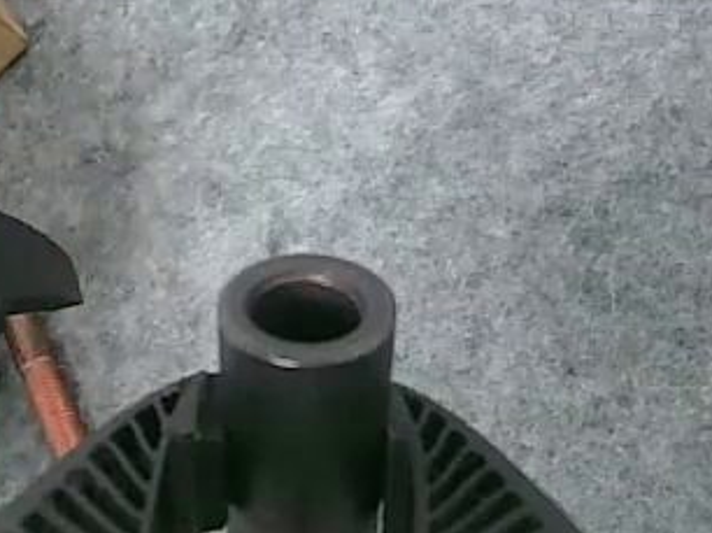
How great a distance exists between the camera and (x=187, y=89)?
0.983 feet

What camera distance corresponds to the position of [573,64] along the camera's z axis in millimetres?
258

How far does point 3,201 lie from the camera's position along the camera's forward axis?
31.1cm

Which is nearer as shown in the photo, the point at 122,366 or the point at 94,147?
the point at 122,366

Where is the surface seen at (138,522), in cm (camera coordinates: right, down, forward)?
(-2.1, 2.5, 10.3)

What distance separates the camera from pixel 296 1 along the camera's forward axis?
0.296 m

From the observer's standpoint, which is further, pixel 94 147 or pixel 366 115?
pixel 94 147

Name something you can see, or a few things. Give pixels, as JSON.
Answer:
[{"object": "black sleeve", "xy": [305, 331]}]

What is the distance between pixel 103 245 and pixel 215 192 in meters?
0.036

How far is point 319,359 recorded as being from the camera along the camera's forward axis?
0.350 ft

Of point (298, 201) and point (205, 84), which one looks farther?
point (205, 84)

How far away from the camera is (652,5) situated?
0.256 meters

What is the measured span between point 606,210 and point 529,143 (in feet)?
0.087

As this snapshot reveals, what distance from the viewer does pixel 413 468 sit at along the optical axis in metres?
0.113

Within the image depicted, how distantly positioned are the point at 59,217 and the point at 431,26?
0.119 meters

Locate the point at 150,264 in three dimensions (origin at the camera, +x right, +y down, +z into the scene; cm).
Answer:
(-5.6, -0.1, 28.3)

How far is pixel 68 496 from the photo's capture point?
10.2cm

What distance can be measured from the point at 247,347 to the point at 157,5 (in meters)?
0.229
